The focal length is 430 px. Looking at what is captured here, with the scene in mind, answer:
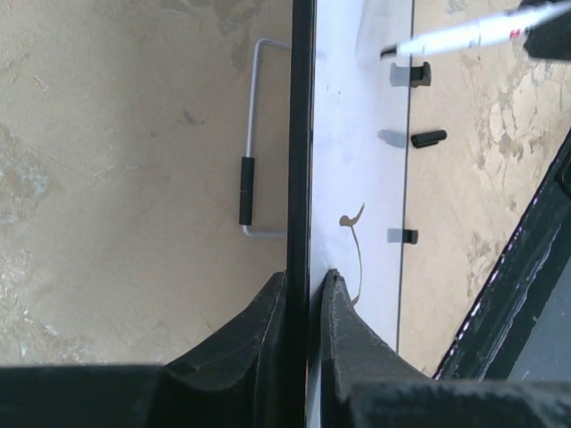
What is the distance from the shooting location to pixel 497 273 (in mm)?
493

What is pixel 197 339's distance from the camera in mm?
342

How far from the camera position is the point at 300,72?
112 mm

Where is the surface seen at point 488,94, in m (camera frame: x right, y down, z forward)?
(0.226, -0.133, 0.458)

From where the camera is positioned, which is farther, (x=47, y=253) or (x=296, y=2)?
(x=47, y=253)

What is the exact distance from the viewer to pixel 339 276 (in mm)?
140

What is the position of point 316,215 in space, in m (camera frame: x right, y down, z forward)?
(0.009, 0.000, 0.121)

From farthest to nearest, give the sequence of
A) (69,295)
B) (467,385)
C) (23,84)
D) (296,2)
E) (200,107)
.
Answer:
(200,107) → (69,295) → (23,84) → (296,2) → (467,385)

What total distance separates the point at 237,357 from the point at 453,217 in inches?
16.53

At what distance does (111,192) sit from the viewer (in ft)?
1.004

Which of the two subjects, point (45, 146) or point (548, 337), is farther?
point (548, 337)

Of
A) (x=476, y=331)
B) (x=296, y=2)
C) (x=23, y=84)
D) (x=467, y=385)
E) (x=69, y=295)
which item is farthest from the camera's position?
(x=476, y=331)

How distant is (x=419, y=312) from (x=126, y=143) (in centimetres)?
32.5

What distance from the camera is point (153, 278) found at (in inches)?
12.73

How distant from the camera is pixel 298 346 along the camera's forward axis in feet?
0.376

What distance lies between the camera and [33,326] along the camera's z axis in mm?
294

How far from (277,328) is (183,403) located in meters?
0.059

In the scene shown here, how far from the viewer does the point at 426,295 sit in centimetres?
44.9

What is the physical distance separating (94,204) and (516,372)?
52.1 centimetres

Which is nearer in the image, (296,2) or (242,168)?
(296,2)

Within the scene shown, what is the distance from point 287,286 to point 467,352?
1.444 feet

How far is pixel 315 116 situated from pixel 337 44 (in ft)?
0.100

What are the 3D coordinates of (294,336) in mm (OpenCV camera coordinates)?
(3, 32, 115)
